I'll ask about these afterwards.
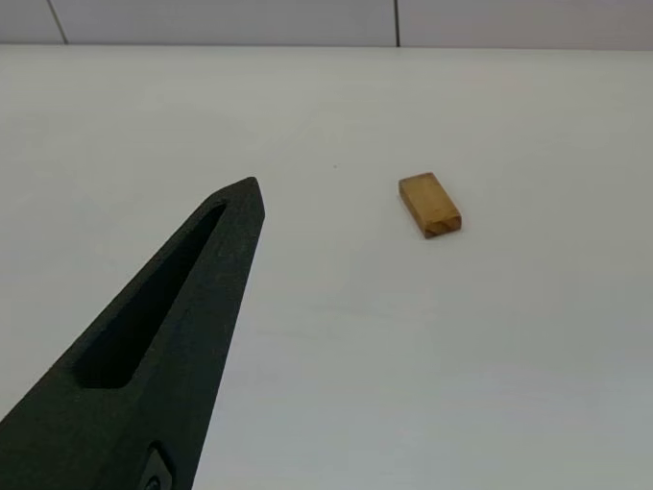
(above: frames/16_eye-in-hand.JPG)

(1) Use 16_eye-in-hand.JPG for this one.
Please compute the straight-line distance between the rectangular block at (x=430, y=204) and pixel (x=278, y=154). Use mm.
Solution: Close to 165 mm.
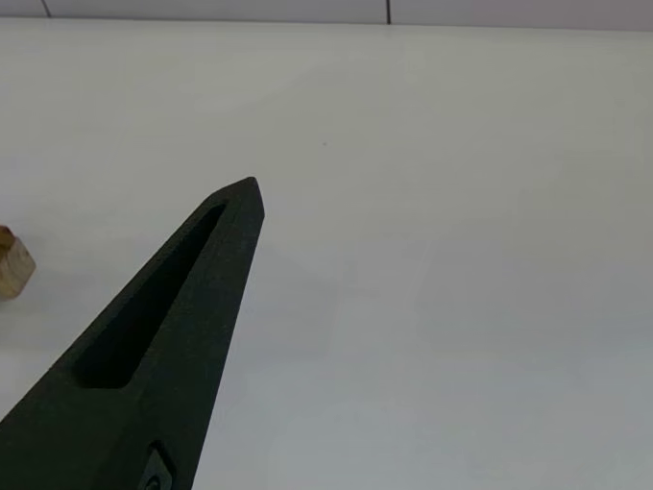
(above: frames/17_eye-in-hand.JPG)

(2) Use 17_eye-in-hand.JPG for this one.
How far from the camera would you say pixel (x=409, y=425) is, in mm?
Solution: That's 332 mm.
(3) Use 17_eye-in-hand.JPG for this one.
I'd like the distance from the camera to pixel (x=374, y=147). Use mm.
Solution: Roughly 520 mm.
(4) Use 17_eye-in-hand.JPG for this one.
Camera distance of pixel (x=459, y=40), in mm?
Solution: The camera is 649 mm from pixel (x=459, y=40).
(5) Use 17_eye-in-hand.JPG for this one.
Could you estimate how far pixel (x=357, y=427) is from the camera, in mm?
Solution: Maybe 336 mm.
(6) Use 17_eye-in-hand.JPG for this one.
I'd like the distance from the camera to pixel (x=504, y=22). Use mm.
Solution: The camera is 642 mm from pixel (x=504, y=22).
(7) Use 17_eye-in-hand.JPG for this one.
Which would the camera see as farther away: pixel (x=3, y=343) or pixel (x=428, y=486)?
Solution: Pixel (x=3, y=343), it's more distant.
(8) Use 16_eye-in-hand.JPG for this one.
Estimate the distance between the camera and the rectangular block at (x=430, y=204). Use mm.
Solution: Its depth is about 450 mm.
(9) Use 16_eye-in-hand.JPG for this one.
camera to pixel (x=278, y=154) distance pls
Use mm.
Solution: Approximately 557 mm.
